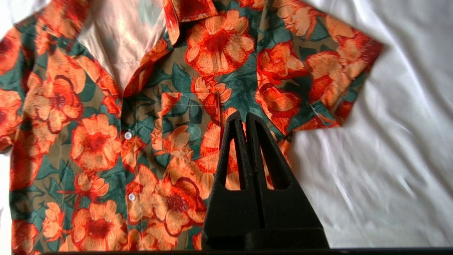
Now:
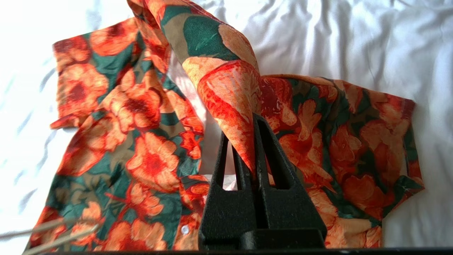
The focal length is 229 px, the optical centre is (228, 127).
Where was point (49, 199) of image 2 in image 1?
[12, 213]
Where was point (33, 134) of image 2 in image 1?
out of view
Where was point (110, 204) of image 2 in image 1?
[65, 198]
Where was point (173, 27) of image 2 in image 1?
out of view
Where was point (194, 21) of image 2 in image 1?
out of view
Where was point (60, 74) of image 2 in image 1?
out of view
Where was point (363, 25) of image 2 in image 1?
out of view
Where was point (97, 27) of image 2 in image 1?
out of view
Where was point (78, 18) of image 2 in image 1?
out of view
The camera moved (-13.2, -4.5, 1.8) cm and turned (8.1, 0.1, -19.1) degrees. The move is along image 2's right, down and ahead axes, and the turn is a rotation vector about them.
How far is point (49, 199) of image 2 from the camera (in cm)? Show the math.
In image 1: (12, 213)
Lens distortion: small
Corrected for the turn = (12, 213) rotated by (-8.1, -0.1, 19.1) degrees = (-20, 170)
Disparity in x = -20 - 49 = -69 px
Pixels from centre = -20 - 228 = -248 px
Depth = (focal length * move right - pixels from centre * move ahead) / disparity = (229 * (-13.2) - (-248) * 1.8) / (-69) = (-3022.8 - (-446.4)) / (-69) = -2576.4 / (-69) = 37.3 cm
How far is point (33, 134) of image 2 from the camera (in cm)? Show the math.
In image 1: out of view, so can't triangulate
Estimated depth: about 41.2 cm
